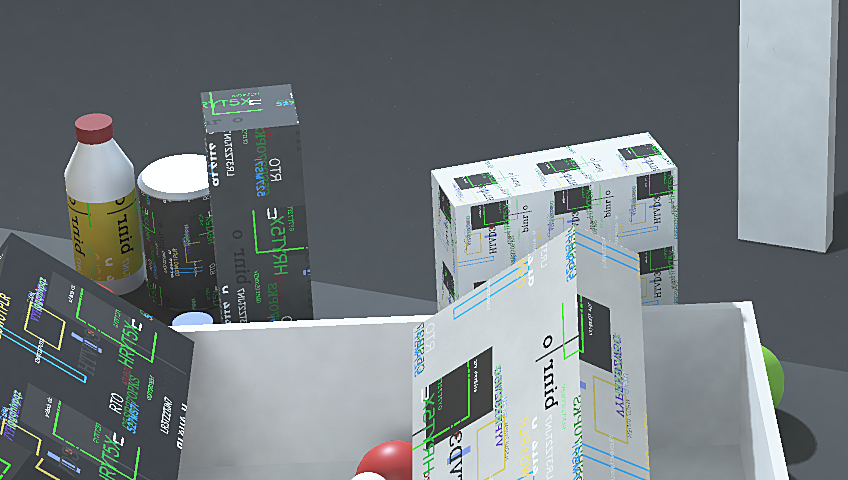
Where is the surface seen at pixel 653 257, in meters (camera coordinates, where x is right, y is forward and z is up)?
(0.169, 2.169, -0.013)

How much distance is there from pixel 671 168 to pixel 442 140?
95.07 inches

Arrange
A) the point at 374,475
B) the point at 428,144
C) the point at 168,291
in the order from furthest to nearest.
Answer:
1. the point at 428,144
2. the point at 168,291
3. the point at 374,475

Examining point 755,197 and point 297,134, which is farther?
point 755,197

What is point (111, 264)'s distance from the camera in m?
2.403

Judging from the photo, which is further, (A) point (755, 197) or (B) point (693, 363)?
(A) point (755, 197)

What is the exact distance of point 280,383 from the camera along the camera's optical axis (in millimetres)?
2149

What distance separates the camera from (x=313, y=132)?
458.9 centimetres

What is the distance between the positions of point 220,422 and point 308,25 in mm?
2814

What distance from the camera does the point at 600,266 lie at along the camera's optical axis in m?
1.853

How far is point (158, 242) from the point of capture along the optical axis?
2360 millimetres

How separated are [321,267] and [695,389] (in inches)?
82.31

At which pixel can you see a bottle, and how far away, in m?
[104,208], 2.377 m

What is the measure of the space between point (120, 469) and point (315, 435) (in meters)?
0.302

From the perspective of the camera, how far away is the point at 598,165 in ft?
7.040

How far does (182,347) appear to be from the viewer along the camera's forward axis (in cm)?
207.2

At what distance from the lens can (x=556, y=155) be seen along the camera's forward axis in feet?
7.094

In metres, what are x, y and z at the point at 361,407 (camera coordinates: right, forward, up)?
(-0.046, 2.159, -0.123)
